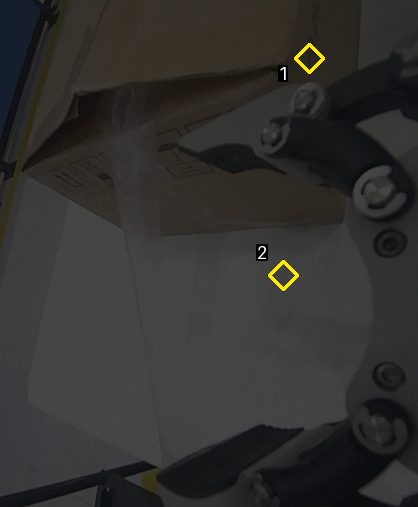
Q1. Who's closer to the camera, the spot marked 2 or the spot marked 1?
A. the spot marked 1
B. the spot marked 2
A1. A. the spot marked 1

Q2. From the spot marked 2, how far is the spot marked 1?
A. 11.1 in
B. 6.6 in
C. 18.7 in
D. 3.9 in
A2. B. 6.6 in

